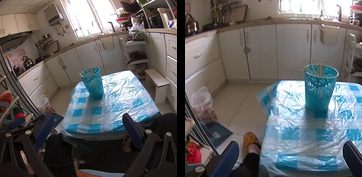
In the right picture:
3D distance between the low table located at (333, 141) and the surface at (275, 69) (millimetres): 1282
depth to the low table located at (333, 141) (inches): 13.9
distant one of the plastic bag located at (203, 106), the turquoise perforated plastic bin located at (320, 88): plastic bag
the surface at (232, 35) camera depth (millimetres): 1443
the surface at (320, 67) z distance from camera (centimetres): 50.9
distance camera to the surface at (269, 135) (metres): 0.403
